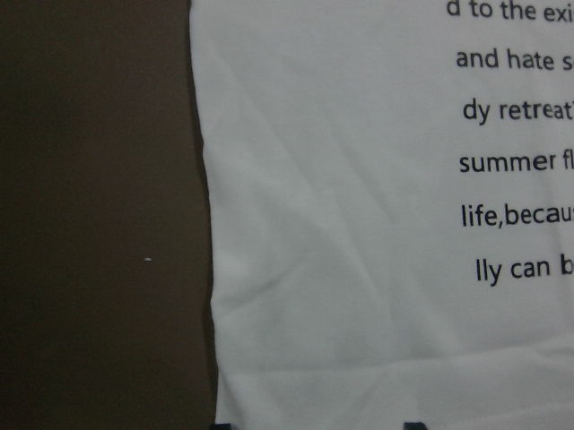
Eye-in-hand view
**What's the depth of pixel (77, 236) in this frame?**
about 147 millimetres

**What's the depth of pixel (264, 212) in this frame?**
about 158 millimetres

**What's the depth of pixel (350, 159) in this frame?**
about 166 millimetres

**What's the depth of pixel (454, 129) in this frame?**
about 175 millimetres

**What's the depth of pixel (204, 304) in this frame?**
about 154 millimetres

